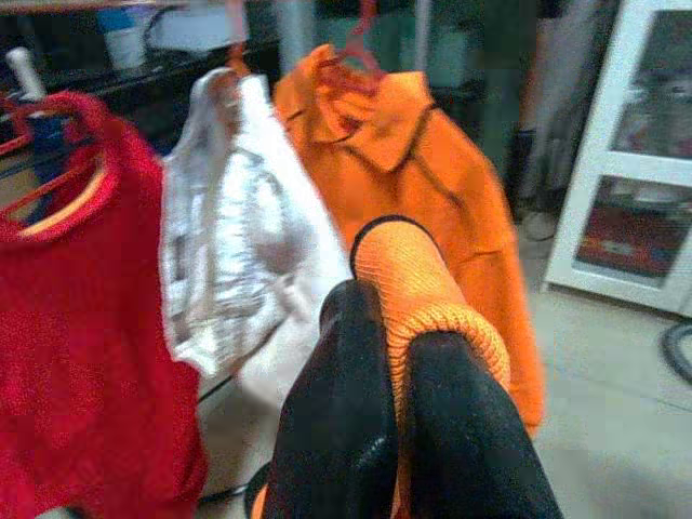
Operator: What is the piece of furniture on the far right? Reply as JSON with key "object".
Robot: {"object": "white cabinet"}
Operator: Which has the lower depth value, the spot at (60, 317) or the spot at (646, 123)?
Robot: the spot at (60, 317)
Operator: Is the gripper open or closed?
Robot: Closed, or nearly so
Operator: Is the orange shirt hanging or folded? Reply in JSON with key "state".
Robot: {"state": "hanging"}
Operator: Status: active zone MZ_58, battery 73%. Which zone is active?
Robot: MZ_58
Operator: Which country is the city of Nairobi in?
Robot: Kenya
